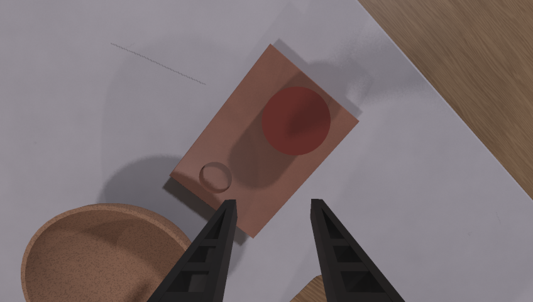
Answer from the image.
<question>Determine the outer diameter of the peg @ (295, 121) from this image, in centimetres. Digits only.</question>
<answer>4.1</answer>
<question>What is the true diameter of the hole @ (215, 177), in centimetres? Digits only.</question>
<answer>2.5</answer>
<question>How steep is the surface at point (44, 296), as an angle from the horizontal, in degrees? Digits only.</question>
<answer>67</answer>
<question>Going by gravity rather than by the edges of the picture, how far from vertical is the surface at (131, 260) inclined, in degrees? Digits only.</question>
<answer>90</answer>
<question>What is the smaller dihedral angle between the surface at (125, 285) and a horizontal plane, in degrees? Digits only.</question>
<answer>42</answer>
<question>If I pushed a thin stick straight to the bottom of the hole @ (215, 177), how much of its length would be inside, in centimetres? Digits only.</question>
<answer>0.5</answer>
